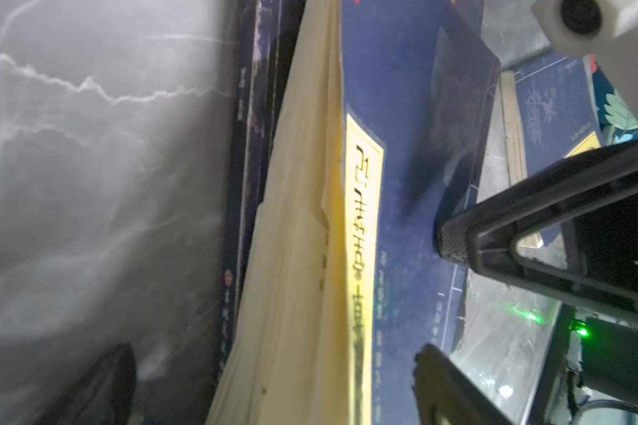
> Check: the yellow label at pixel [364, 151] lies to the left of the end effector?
No
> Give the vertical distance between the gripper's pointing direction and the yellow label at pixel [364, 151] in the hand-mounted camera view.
The yellow label at pixel [364, 151] is 4.3 cm up.
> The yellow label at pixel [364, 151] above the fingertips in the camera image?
Yes.
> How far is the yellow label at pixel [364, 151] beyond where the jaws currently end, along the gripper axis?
3.9 cm.
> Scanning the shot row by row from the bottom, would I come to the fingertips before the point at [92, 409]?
No.
